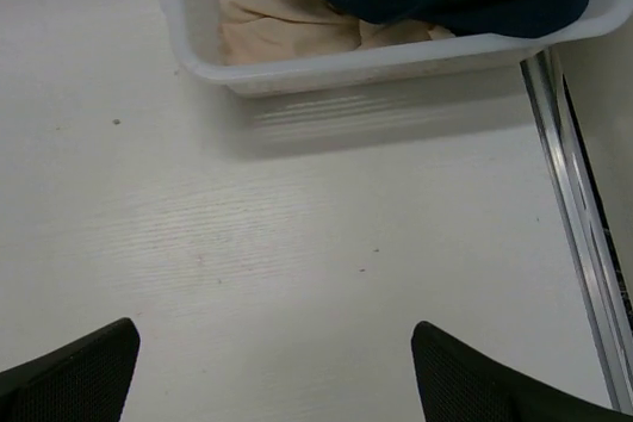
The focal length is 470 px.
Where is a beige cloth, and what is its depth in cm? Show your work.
Location: (272, 23)
Edge pixels: (221, 25), (432, 25)
Size in pixels = 432 - 221 = 211 px
Real size ≈ 17.7 cm
Depth = focal length · real size / size in pixels = 470 · 17.7 / 211 = 39.4 cm
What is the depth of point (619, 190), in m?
0.430
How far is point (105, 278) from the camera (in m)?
0.415
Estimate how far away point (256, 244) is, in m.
0.419
